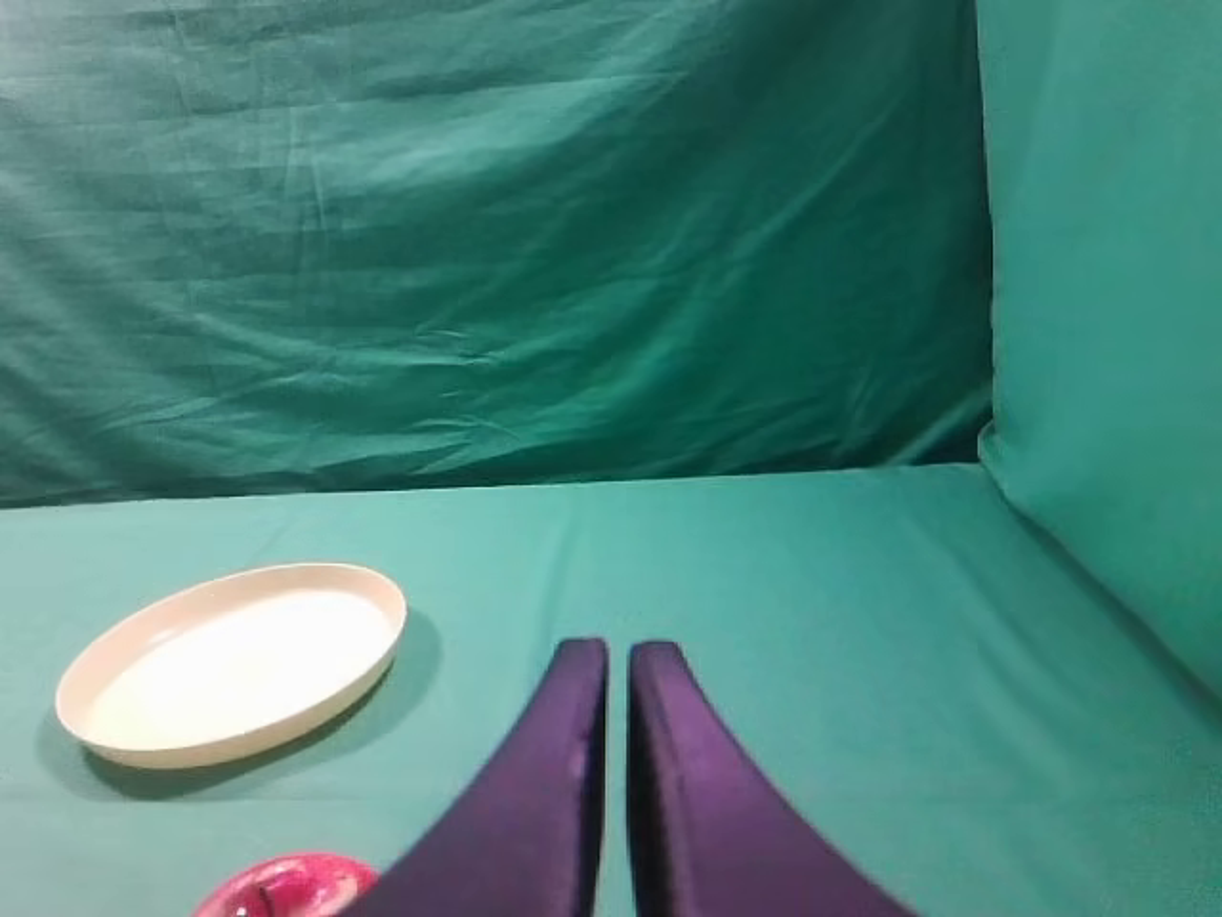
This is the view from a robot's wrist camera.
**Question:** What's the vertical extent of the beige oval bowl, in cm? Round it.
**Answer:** 2cm

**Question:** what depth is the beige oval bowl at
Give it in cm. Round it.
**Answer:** 55cm

